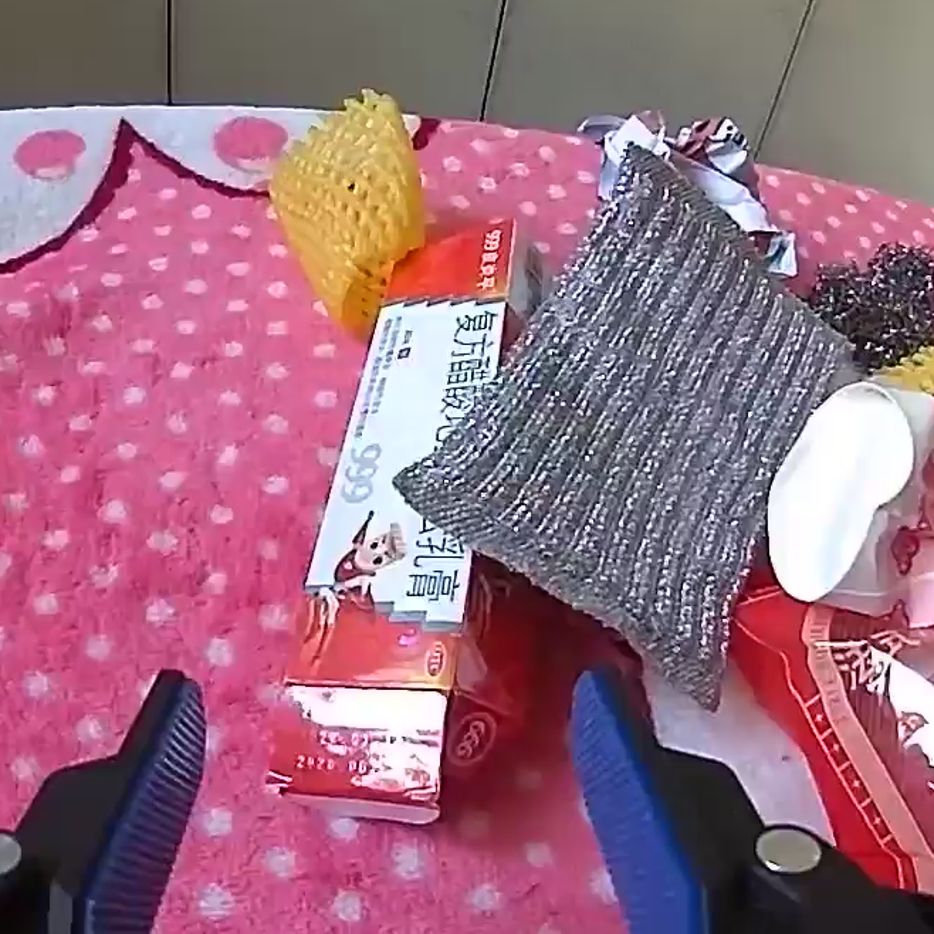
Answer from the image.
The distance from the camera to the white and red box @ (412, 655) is 17 centimeters.
